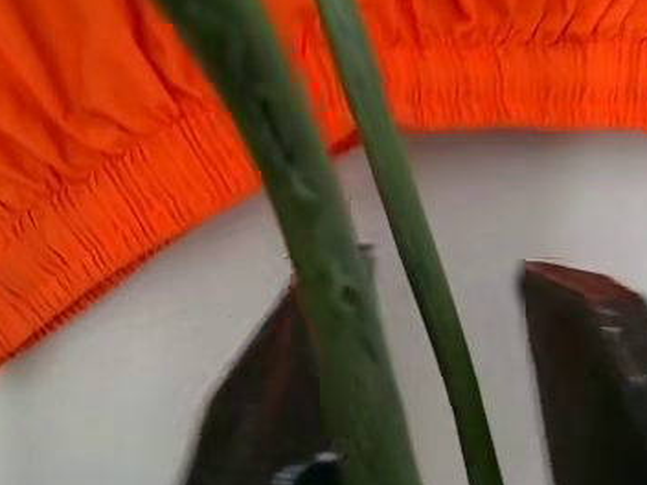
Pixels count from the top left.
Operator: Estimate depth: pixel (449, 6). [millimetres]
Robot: 163 mm
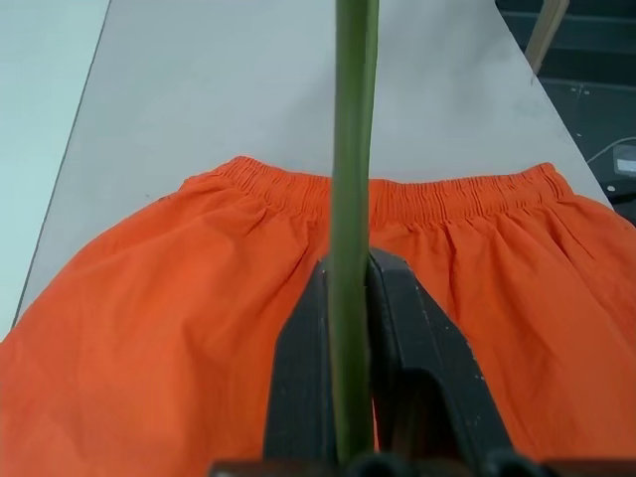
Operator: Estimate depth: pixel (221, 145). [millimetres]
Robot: 315 mm
